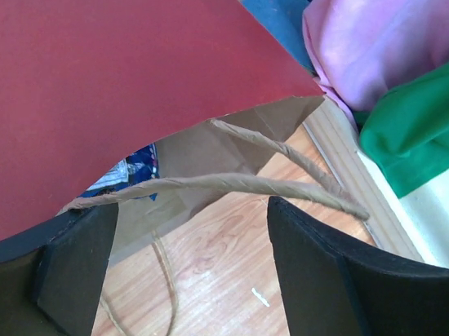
(1) With the green shirt at (408, 132) as the reference, is the blue packet at (131, 169) to its left or right in the image?
Solution: left
(2) Given the location of the pink shirt at (384, 34), what camera-frame translation (left/right, up/down, forward/back) would bring the dark red paper bag at (73, 67) to it? Report lengths in cm. Count right and up and forward as positive.
Solution: (+27.2, +6.7, +11.5)
(3) In the picture, does the path from the dark red paper bag at (73, 67) to the blue packet at (131, 169) go down or up?
Solution: down
